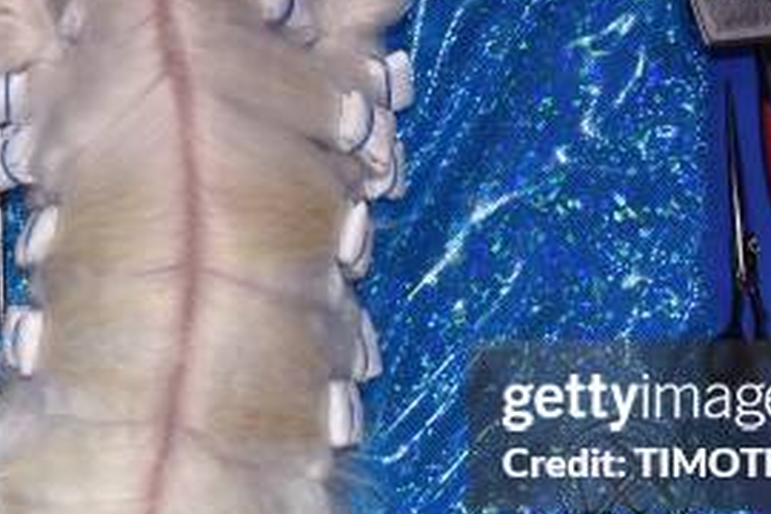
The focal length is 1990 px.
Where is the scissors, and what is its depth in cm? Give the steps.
Pixel: (741, 244)
Edge pixels: (729, 89), (749, 338)
Size in the image = √((749 - 729)² + (338 - 89)²) = 250 px
True size ≈ 16.6 cm
Depth = focal length × true size / size in the image = 1990 × 16.6 / 250 = 132.1 cm
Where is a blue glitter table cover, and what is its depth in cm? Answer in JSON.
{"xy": [455, 252], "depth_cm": 132.4}
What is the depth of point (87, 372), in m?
1.15
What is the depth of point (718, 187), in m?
1.34
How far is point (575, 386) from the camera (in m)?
1.31
